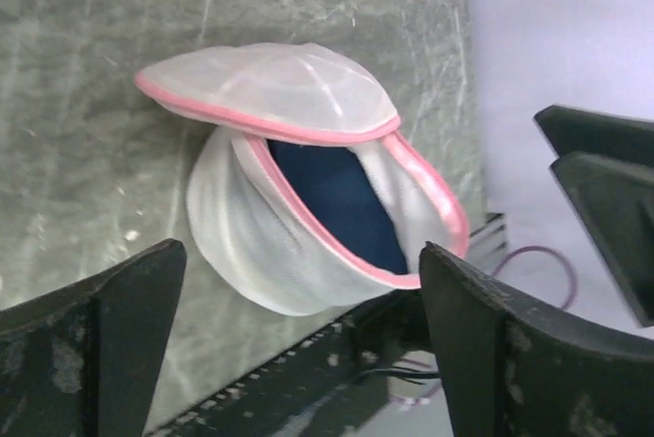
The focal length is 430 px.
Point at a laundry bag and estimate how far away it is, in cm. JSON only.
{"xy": [288, 241], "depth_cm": 23.2}
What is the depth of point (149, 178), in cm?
28.6
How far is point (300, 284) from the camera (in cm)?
25.6
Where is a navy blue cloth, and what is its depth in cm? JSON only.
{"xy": [323, 170], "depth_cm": 27.9}
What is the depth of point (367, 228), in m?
0.288
